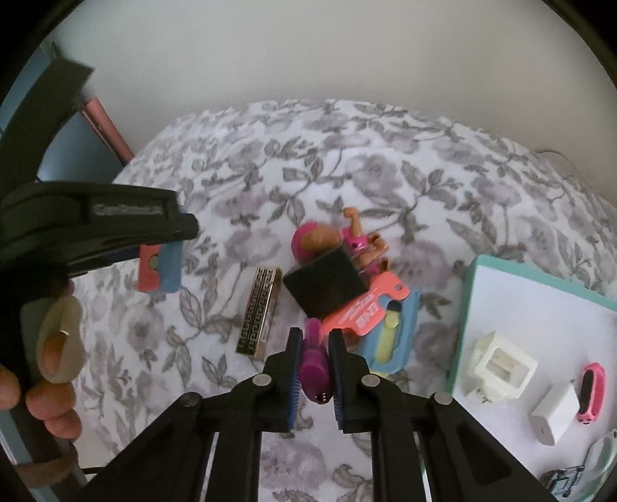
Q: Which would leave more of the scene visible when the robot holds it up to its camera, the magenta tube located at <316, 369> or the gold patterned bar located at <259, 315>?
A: The magenta tube
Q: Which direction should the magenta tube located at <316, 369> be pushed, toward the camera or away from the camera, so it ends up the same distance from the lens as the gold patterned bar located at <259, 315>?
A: Away from the camera
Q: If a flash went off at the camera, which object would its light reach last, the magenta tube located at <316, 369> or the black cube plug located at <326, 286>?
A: The black cube plug
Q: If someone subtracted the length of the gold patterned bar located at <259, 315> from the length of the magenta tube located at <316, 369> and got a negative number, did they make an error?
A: No
